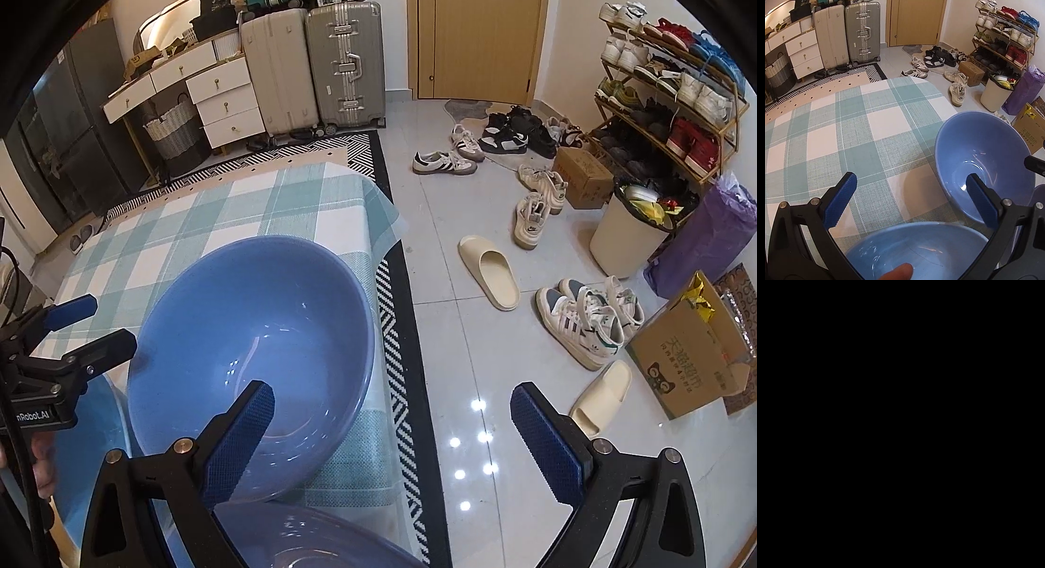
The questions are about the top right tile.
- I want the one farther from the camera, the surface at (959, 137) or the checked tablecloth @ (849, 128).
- That's the checked tablecloth @ (849, 128).
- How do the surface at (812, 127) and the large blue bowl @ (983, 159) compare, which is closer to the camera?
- The large blue bowl @ (983, 159) is in front.
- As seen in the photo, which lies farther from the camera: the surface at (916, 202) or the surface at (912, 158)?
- the surface at (912, 158)
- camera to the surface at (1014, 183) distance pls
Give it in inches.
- 6.9 inches or so.
